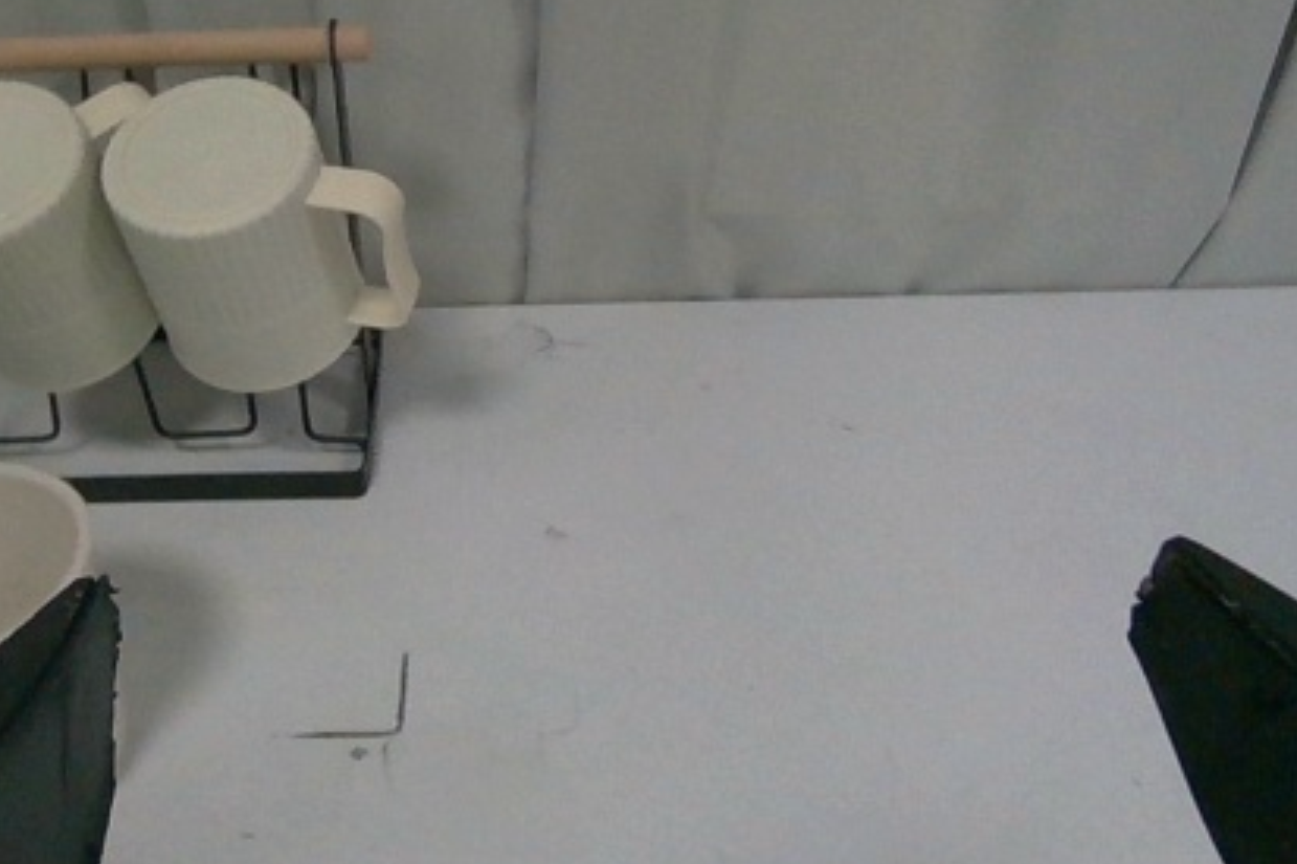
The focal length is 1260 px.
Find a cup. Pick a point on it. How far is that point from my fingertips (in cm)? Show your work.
Where the fingertips would meet: pixel (573, 585), depth ≈ 10.0 cm
Cup: pixel (227, 196), depth ≈ 41.7 cm
Forward = object depth − fingertip depth = 41.7 − 10.0 = 31.7 cm
Right of the fingertips ≈ -9.0 cm
Down from the fingertips ≈ -5.8 cm
Total distance = √(forward² + right² + down²) = √(31.7² + (-9.0)² + (-5.8)²) = 33.5 cm
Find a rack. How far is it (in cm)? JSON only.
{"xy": [296, 444], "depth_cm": 53.5}
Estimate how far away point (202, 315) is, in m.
0.448
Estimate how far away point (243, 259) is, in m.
0.423
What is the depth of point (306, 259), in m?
0.441
